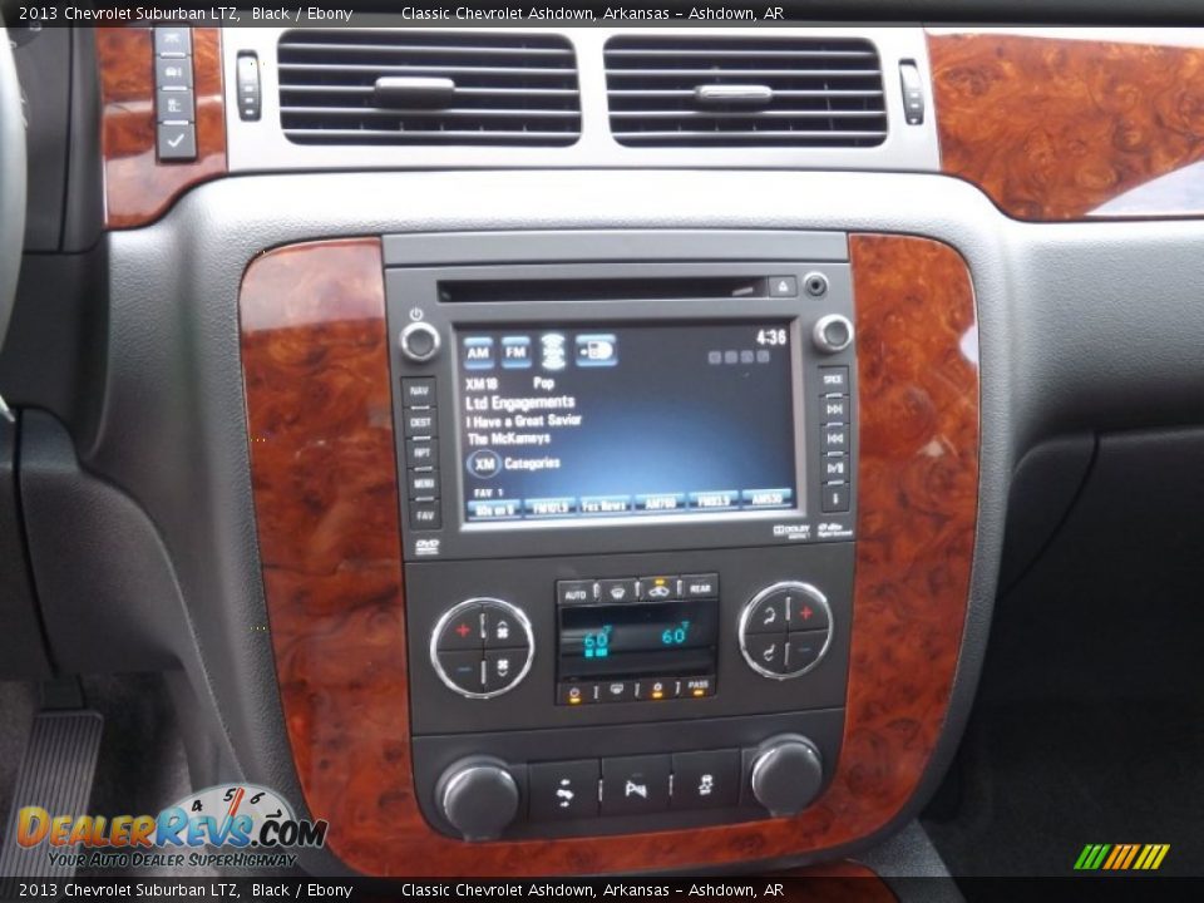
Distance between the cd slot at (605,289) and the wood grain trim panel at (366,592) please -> 16 centimetres
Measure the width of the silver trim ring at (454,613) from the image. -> 4 centimetres
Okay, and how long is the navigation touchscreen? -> 14 centimetres
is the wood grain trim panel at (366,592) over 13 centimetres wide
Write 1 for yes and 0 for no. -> 1
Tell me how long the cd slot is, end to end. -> 14 centimetres
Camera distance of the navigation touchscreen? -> 76 centimetres
